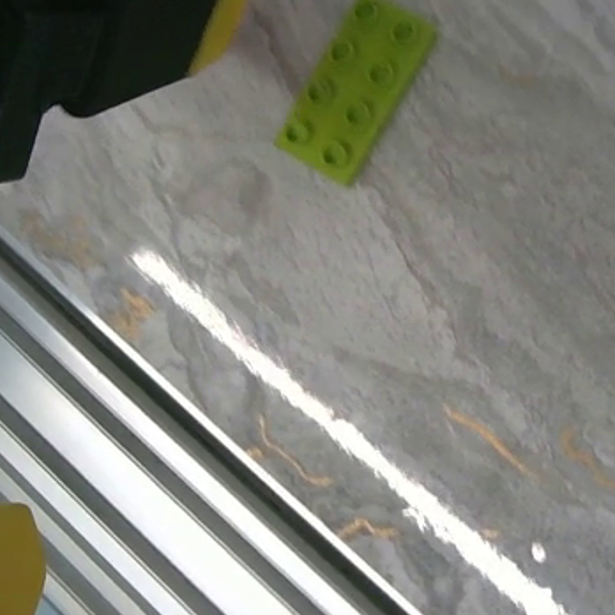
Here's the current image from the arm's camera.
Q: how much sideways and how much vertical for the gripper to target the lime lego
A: left by 0.4 centimetres, up by 2.7 centimetres
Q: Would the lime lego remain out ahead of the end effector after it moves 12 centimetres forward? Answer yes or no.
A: yes
